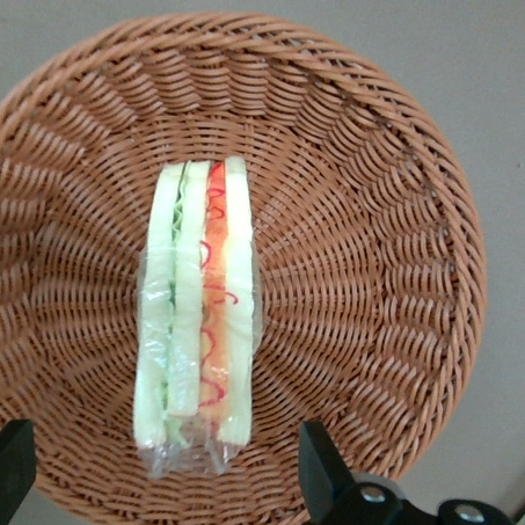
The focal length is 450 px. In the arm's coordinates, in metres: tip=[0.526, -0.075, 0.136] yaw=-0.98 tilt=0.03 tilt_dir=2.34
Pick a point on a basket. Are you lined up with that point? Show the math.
Basket: at (374, 278)
Going straight down, the gripper lands at: (171, 420)
Error right in the image: about 0.114 m
Error up in the image: about 0.034 m
Image right, in the arm's axes = (cos(yaw), sin(yaw)) = (cos(-0.98), sin(-0.98)) = (0.557, -0.830)
Image up, in the arm's axes = (-sin(yaw), cos(yaw)) = (0.830, 0.557)
Move = error right * image right + error up * image up = 0.114 * (0.557, -0.830) + 0.034 * (0.830, 0.557) = (0.092, -0.076) m
New position = tip + move = (0.526, -0.075) + (0.092, -0.076) = (0.618, -0.151) m
Length of the move = sqrt(0.092^2 + (-0.076)^2) = 0.119 m
Lined up (within 0.02 m)? 0.119 >= 0.02, so no
